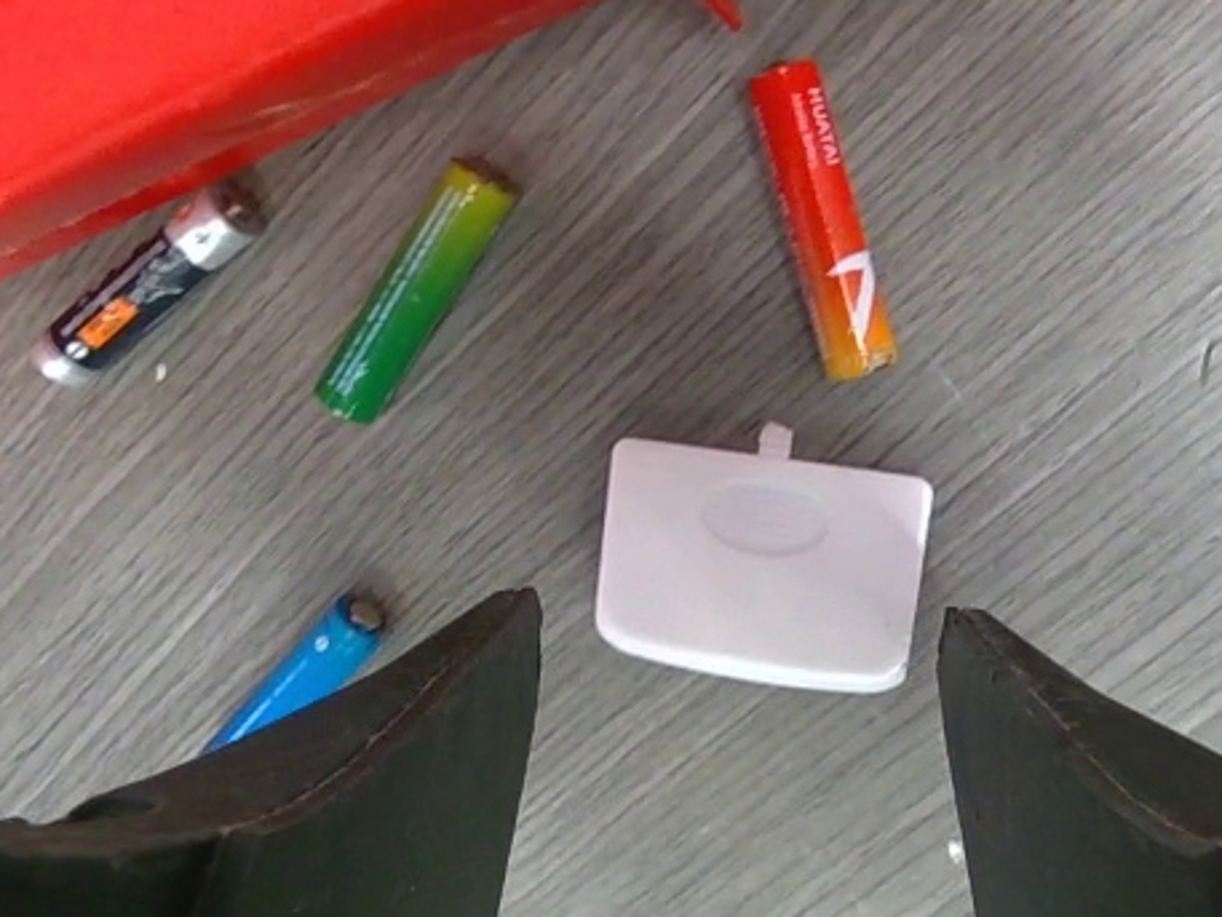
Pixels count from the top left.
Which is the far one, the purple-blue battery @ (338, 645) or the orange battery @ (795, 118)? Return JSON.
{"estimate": "purple-blue battery"}
